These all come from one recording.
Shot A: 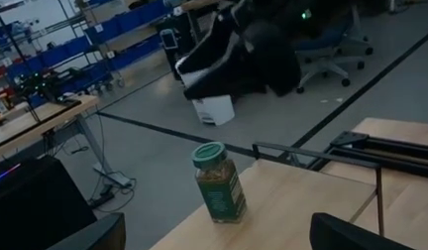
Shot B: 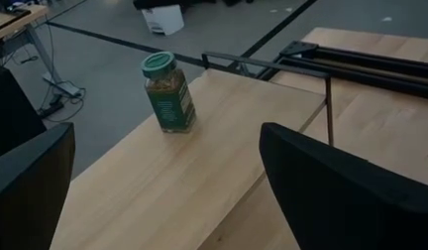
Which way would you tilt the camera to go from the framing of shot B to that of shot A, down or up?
Up.
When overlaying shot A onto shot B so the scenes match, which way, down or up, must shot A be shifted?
Up.
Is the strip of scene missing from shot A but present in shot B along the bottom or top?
Bottom.
